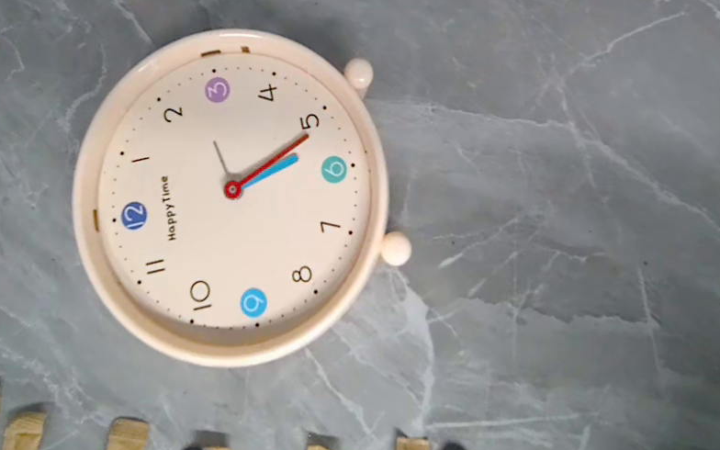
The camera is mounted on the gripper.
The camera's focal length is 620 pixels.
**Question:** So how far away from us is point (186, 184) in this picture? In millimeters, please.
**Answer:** 246 millimeters, roughly.

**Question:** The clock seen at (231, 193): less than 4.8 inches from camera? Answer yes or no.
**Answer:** no

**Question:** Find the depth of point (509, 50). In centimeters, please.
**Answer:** Depth: 28.6 centimeters.

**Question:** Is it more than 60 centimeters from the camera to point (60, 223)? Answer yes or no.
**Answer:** no

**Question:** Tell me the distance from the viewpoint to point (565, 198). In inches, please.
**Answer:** About 11.1 inches from the camera.

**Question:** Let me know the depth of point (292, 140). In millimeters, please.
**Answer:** 248 millimeters or so.

